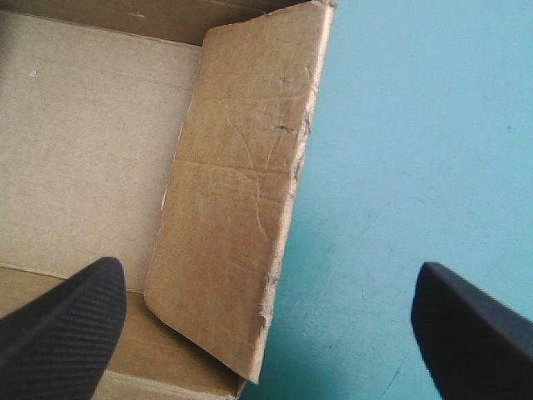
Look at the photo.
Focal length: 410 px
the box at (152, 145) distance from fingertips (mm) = 191
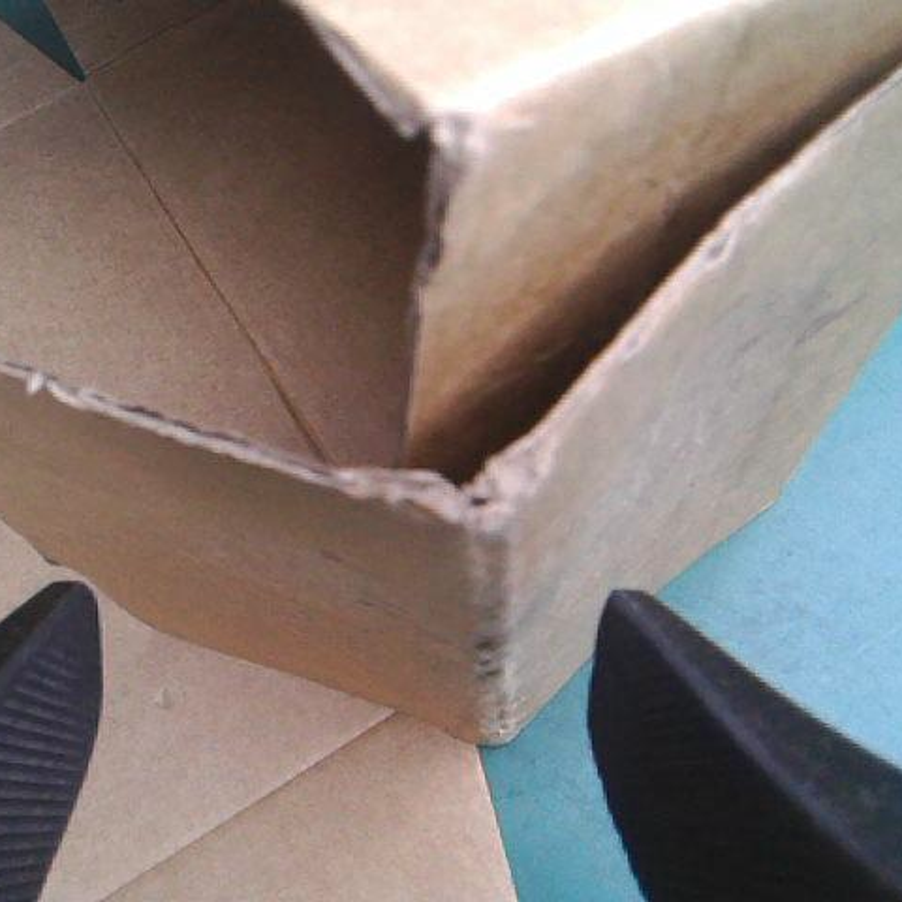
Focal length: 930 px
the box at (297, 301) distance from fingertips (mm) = 199
